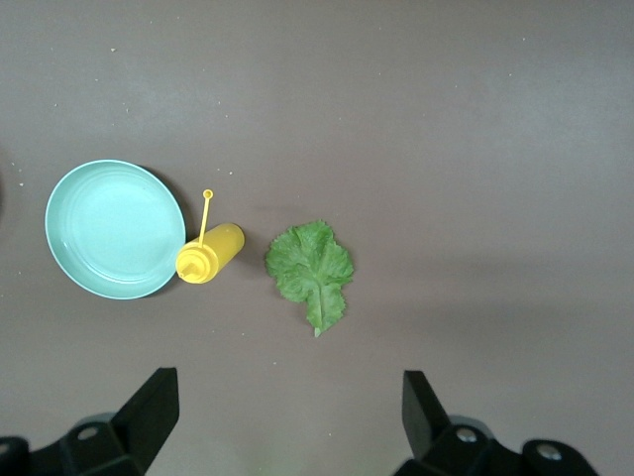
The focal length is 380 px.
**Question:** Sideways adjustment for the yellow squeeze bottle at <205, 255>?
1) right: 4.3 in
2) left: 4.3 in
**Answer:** 2)

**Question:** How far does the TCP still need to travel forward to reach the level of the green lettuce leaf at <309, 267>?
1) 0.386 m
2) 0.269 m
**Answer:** 1)

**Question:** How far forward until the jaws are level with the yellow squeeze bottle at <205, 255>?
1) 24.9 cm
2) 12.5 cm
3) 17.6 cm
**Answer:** 1)

